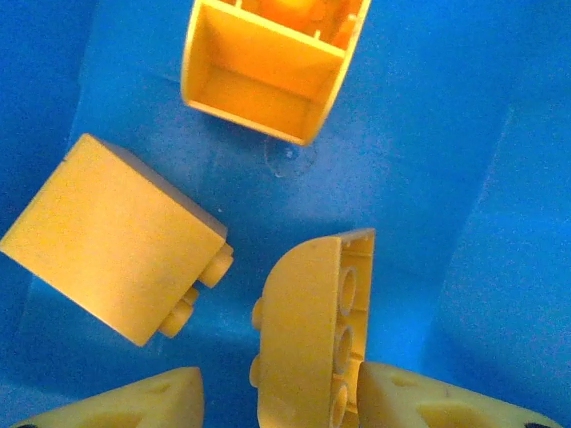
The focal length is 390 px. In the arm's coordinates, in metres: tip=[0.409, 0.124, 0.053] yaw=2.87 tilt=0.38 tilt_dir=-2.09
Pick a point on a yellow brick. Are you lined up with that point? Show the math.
Yellow brick: pixel (306, 326)
Where the gripper would land: (281, 384)
Gap right in the picture: about 0.005 m
Gap up in the picture: about 0.017 m
Picture right, in the arm's axes = (cos(yaw), sin(yaw)) = (cos(2.87), sin(2.87)) = (-0.963, 0.268)
Picture up, in the arm's axes = (-sin(yaw), cos(yaw)) = (-0.268, -0.963)
Move = gap right * picture right + gap up * picture up = 0.005 * (-0.963, 0.268) + 0.017 * (-0.268, -0.963) = (-0.009, -0.015) m
Goal = tip + move = (0.409, 0.124) + (-0.009, -0.015) = (0.400, 0.109) m
Length of the move = sqrt((-0.009)^2 + (-0.015)^2) = 0.017 m
Lined up (within 0.02 m)? 0.017 < 0.02, so yes
